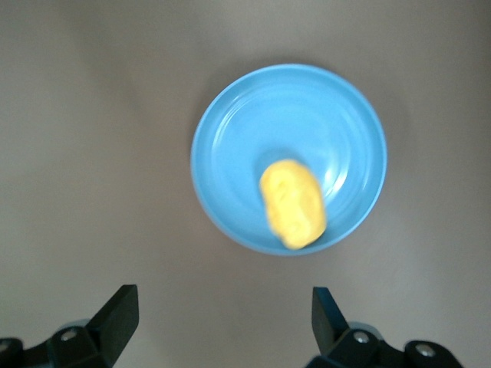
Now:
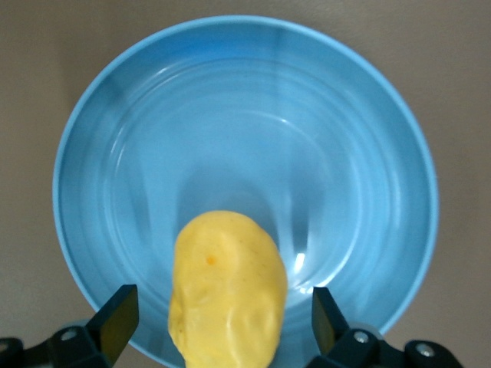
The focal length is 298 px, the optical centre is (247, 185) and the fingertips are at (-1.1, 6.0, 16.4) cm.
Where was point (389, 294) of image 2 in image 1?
[374, 182]
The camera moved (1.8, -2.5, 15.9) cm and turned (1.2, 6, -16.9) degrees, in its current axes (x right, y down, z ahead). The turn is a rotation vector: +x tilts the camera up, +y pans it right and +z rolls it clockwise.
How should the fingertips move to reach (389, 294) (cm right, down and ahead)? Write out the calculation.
In image 1: (374, 182)
Lens distortion: small
Without the rotation = (374, 182) rotated by (-1.2, -6, 16.9) degrees = (334, 219)
Disparity in y = 219 - 294 = -75 px
Pixels from centre = 219 - 185 = 34 px
Depth = (focal length * move down - pixels from centre * move ahead) / disparity = (298 * (-2.5) - 34 * 15.9) / (-75) = (-745 - 540.6) / (-75) = -1285.6 / (-75) = 17.1 cm
Right of the camera = (x - centre x) * depth / focal length = (389 - 247) * 17.1 / 298 = 8.1 cm
Down from the camera = (y - centre y) * depth / focal length = (294 - 185) * 17.1 / 298 = 6.3 cm
From the fingertips = (right, down, depth) - fingertips = (8.1, 6.3, 17.1) - (-1.1, 6.0, 16.4) = (9.2, 0.3, 0.7) cm
Would closing now pinch that exact spot? no
